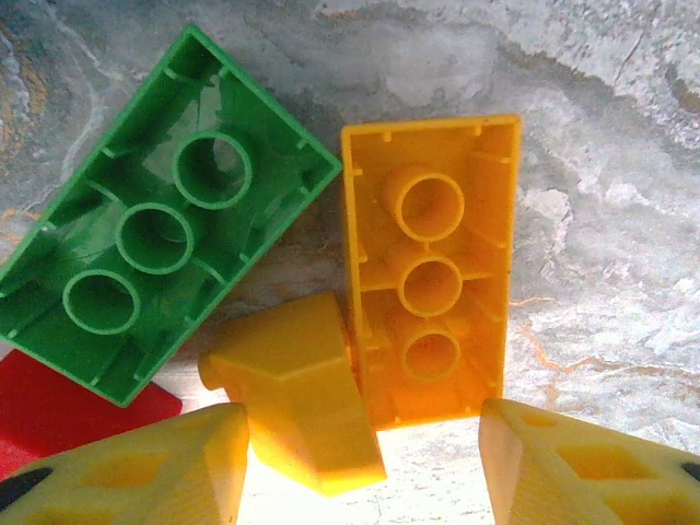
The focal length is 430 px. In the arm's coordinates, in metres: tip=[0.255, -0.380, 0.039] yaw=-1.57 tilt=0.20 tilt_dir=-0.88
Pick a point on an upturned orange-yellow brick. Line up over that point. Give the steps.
Upturned orange-yellow brick: pixel (429, 267)
Spot straight below the gripper: (361, 424)
Error right in the picture ≈ 0.016 m
Error up in the picture ≈ 0.032 m
Picture right, in the arm's axes = (cos(yaw), sin(yaw)) = (cos(-1.57), sin(-1.57)) = (0.001, -1.000)
Picture up, in the arm's axes = (-sin(yaw), cos(yaw)) = (1.000, 0.001)
Move = error right × picture right + error up × picture up = 0.016 × (0.001, -1.000) + 0.032 × (1.000, 0.001) = (0.032, -0.016) m
Target = tip + move = (0.255, -0.380) + (0.032, -0.016) = (0.287, -0.396) m
Length of the move = √(0.032² + (-0.016)²) = 0.036 m
Lined up before the move (within 0.02 m)? 0.036 ≥ 0.02, so no
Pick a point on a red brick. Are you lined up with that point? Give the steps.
Red brick: pixel (66, 404)
Spot straight below the gripper: (361, 424)
Error right in the picture ≈ -0.060 m
Error up in the picture ≈ 0.007 m
Picture right, in the arm's axes = (cos(yaw), sin(yaw)) = (cos(-1.57), sin(-1.57)) = (0.001, -1.000)
Picture up, in the arm's axes = (-sin(yaw), cos(yaw)) = (1.000, 0.001)
Move = error right × picture right + error up × picture up = -0.060 × (0.001, -1.000) + 0.007 × (1.000, 0.001) = (0.007, 0.060) m
Target = tip + move = (0.255, -0.380) + (0.007, 0.060) = (0.262, -0.320) m
Length of the move = √(0.007² + 0.060²) = 0.060 m
Lined up (within 0.02 m)? 0.060 ≥ 0.02, so no
